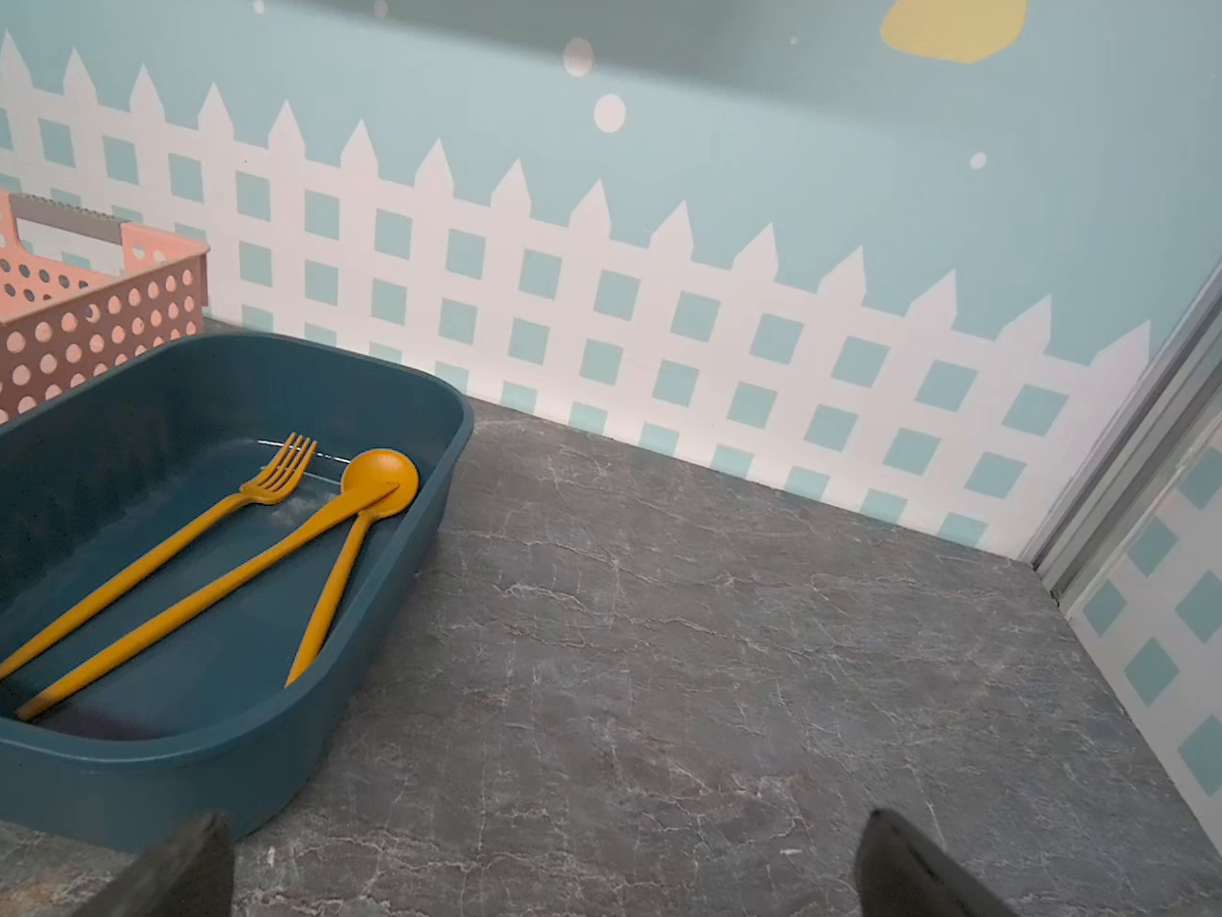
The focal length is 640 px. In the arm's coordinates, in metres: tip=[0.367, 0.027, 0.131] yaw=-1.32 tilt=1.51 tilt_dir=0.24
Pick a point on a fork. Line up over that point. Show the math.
Fork: pixel (284, 473)
Spot straight below the gripper: below the image
Gap right in the image ≈ -0.122 m
Gap up in the image ≈ 0.260 m
Image right, in the arm's axes = (cos(yaw), sin(yaw)) = (cos(-1.32), sin(-1.32)) = (0.248, -0.969)
Image up, in the arm's axes = (-sin(yaw), cos(yaw)) = (0.969, 0.248)
Move = gap right * image right + gap up * image up = -0.122 * (0.248, -0.969) + 0.260 * (0.969, 0.248) = (0.222, 0.183) m
New position = tip + move = (0.367, 0.027) + (0.222, 0.183) = (0.589, 0.210) m
Length of the move = sqrt(0.222^2 + 0.183^2) = 0.288 m
Lined up before moving (within 0.02 m)? 0.288 >= 0.02, so no
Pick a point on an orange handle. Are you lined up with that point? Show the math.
Orange handle: pixel (365, 520)
Spot straight below the gripper: below the image
Gap right in the image ≈ -0.070 m
Gap up in the image ≈ 0.225 m
Image right, in the arm's axes = (cos(yaw), sin(yaw)) = (cos(-1.32), sin(-1.32)) = (0.248, -0.969)
Image up, in the arm's axes = (-sin(yaw), cos(yaw)) = (0.969, 0.248)
Move = gap right * image right + gap up * image up = -0.070 * (0.248, -0.969) + 0.225 * (0.969, 0.248) = (0.201, 0.124) m
New position = tip + move = (0.367, 0.027) + (0.201, 0.124) = (0.568, 0.151) m
Length of the move = sqrt(0.201^2 + 0.124^2) = 0.236 m
Lined up (within 0.02 m)? 0.236 >= 0.02, so no
